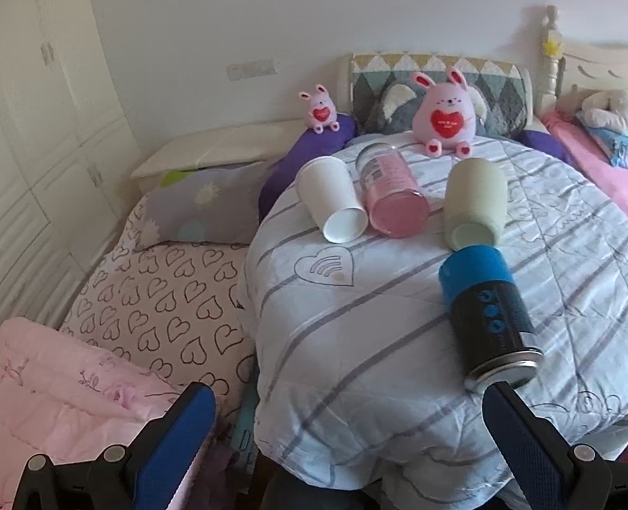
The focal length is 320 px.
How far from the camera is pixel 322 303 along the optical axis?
1.000 feet

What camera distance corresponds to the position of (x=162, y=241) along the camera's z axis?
48.19 inches

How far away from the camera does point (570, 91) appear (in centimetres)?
89.8

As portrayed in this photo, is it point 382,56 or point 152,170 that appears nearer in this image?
point 382,56

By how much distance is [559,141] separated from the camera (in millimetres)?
856

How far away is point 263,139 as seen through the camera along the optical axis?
1.37m

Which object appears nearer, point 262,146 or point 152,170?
point 262,146

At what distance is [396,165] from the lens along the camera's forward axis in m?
0.36

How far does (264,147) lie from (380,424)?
48.51 inches

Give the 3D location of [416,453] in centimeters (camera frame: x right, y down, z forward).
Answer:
(9.0, 17.9, 24.1)

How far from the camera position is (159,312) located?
94.5cm

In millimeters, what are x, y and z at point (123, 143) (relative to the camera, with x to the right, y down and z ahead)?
(-1216, -738, 1719)

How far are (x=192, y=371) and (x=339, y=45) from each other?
1.32 m

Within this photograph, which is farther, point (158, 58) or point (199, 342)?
point (158, 58)

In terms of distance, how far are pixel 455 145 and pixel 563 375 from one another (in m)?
0.42

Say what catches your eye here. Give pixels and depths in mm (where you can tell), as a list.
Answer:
- striped light-blue quilt (380,345): 259 mm
- pink glass cup (391,193)
- blue-and-black can-shaped cup (488,314): 200 mm
- white paper cup (333,199): 345 mm
- pale green cup (477,201): 297 mm
- folded pink blanket (40,408)

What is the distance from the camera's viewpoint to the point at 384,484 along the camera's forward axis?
1.177ft

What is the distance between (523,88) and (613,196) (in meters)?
0.55
